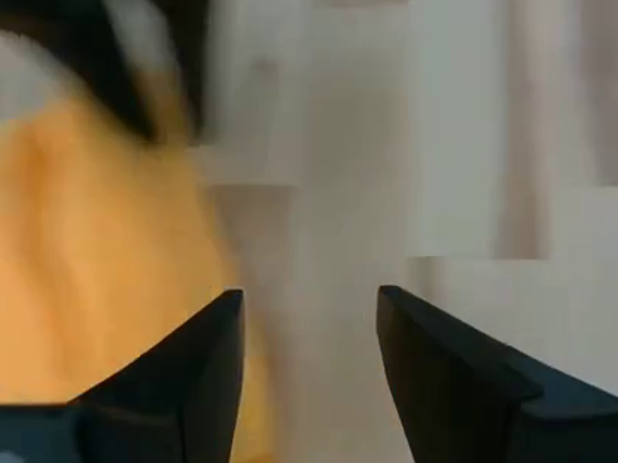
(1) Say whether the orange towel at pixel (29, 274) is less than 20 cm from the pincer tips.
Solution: Yep.
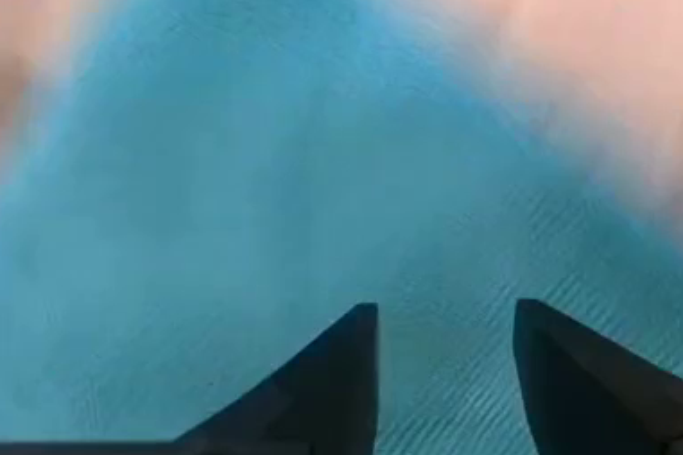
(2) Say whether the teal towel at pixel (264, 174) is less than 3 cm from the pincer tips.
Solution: Nope.
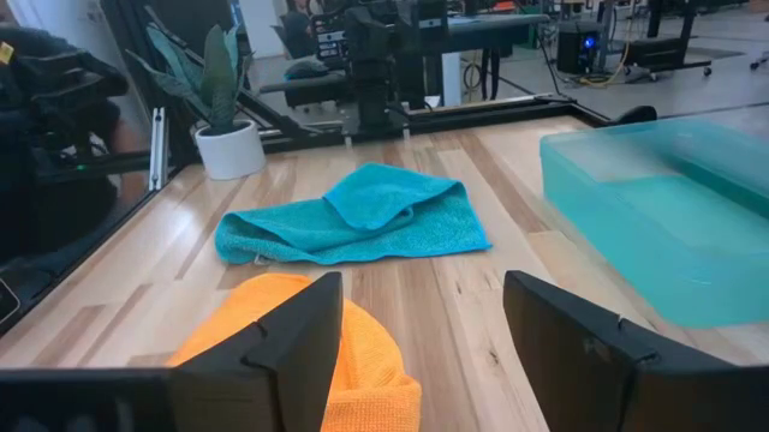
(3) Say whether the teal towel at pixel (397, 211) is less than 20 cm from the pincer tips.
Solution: Nope.
